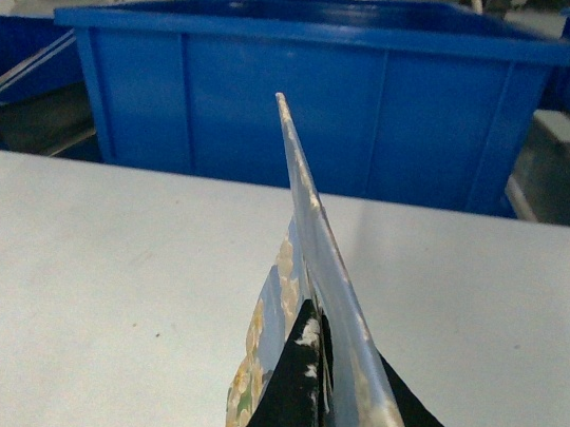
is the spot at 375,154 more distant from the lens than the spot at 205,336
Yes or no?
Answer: Yes
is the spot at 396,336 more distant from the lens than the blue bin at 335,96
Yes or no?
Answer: No
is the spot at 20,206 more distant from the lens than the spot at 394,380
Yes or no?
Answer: Yes
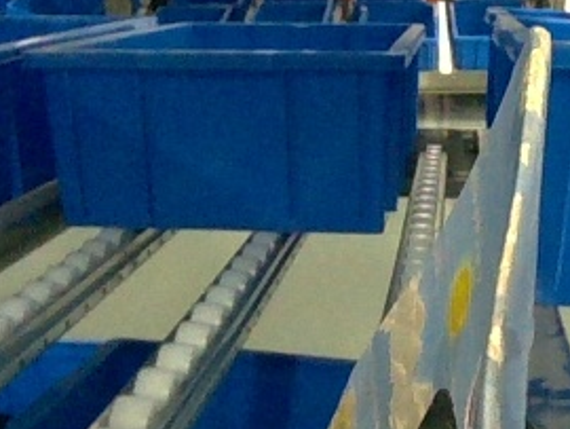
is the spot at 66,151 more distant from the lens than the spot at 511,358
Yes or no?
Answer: Yes
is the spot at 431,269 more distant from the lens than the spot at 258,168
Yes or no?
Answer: No
